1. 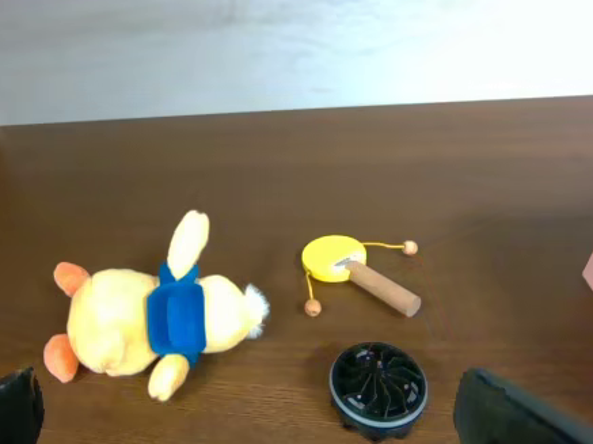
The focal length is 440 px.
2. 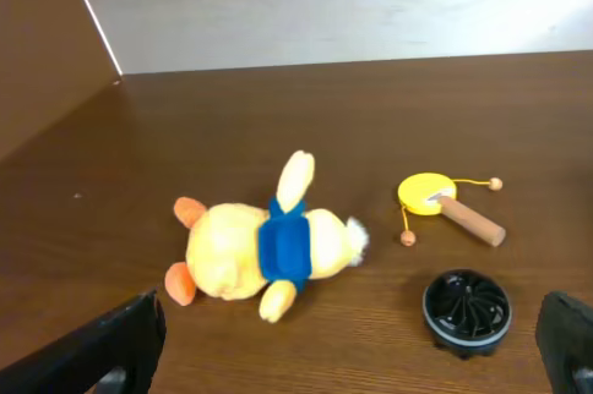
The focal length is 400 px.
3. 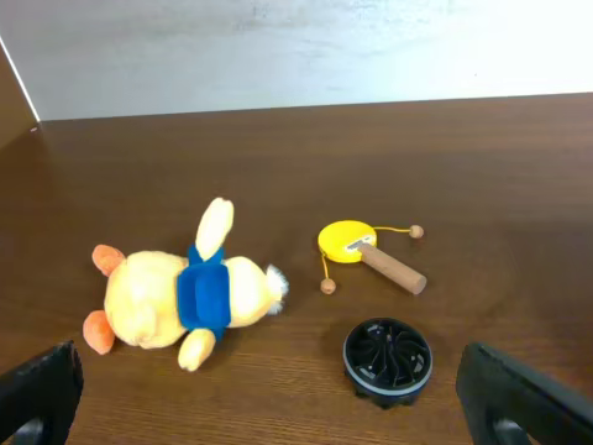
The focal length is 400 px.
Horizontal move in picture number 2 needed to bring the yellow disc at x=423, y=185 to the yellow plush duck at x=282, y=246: left.
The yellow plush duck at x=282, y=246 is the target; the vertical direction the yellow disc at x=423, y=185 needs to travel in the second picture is down.
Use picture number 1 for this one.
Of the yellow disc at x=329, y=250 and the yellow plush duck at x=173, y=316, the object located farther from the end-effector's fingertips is the yellow disc.
